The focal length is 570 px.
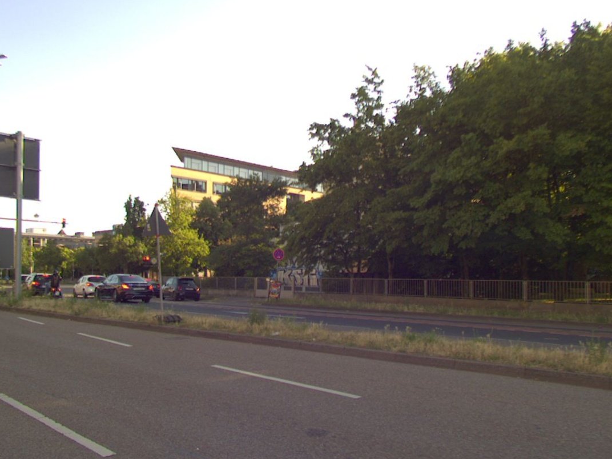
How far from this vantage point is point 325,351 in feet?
32.7

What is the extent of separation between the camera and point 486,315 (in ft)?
71.3

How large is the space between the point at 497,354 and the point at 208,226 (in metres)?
54.0

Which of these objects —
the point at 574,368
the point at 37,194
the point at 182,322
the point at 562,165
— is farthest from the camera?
the point at 37,194

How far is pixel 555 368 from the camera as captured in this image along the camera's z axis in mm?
7760

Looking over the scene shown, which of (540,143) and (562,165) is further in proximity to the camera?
(562,165)

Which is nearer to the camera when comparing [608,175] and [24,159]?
[608,175]

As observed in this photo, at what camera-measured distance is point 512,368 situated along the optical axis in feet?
26.2

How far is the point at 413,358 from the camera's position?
899cm

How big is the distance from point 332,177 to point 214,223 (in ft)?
115

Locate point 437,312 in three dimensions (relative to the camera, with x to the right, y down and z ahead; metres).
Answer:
(5.24, 3.28, 23.41)

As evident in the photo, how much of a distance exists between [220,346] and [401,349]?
11.6 ft

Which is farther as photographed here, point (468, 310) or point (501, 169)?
point (468, 310)

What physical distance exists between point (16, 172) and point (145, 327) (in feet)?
47.2

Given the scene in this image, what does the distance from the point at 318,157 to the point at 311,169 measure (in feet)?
17.8

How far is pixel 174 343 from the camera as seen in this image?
11281mm

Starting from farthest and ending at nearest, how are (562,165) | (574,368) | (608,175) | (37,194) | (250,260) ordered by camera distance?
(250,260), (37,194), (562,165), (608,175), (574,368)

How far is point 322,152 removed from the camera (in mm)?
34638

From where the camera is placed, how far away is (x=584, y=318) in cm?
1988

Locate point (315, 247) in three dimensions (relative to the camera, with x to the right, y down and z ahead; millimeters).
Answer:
(489, 987, 32101)

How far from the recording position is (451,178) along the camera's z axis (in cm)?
2164

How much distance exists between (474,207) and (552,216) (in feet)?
10.2

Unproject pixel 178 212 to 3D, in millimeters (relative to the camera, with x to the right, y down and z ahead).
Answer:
(-11884, -1564, 52478)
